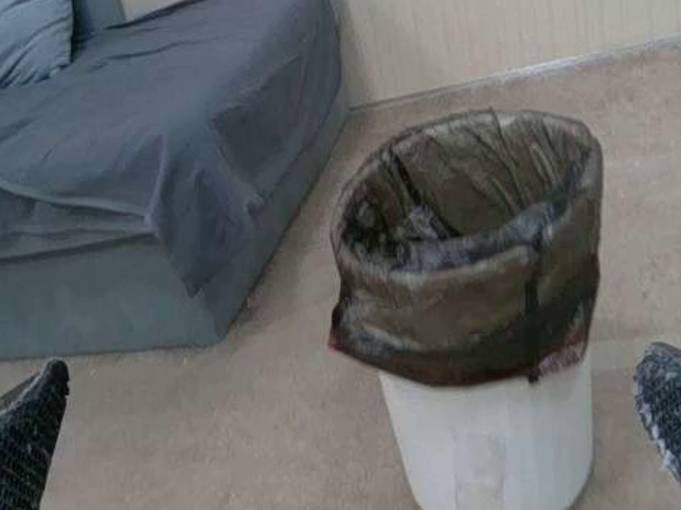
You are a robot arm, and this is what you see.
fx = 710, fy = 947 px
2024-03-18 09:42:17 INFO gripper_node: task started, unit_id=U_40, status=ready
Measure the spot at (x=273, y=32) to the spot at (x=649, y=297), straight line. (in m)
0.712 meters
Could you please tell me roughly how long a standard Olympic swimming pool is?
A standard Olympic swimming pool is 50 metres long.
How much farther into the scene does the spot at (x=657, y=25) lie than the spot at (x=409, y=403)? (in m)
0.833 meters
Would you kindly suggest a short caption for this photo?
Lined bin beside fabric-covered furniture
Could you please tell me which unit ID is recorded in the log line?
The unit ID recorded in the log line is U_40.
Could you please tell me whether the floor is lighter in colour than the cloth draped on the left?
Yes, the floor is lighter than the draped cloth.
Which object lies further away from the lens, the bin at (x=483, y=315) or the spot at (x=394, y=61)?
the spot at (x=394, y=61)
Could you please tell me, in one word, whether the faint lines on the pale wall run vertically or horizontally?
Vertically
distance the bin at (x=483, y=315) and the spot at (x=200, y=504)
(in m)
0.397 meters
